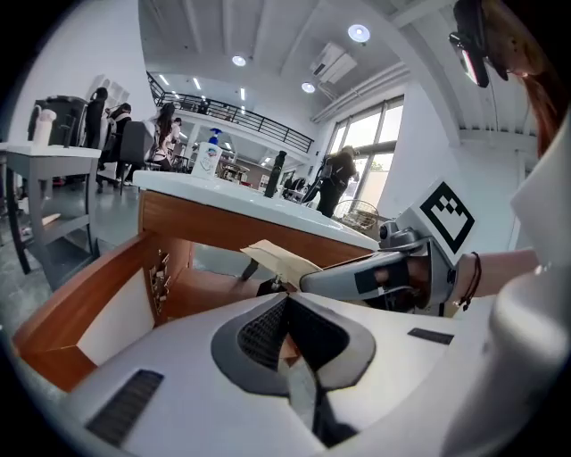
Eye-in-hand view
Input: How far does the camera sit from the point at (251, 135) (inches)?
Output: about 198.7in
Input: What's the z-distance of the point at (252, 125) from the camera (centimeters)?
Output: about 507.9cm
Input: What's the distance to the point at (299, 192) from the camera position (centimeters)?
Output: about 483.5cm
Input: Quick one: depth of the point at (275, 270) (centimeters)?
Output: about 15.3cm
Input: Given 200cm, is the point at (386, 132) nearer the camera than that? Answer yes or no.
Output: no
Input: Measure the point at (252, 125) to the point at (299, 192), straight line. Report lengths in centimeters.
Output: about 379.0cm
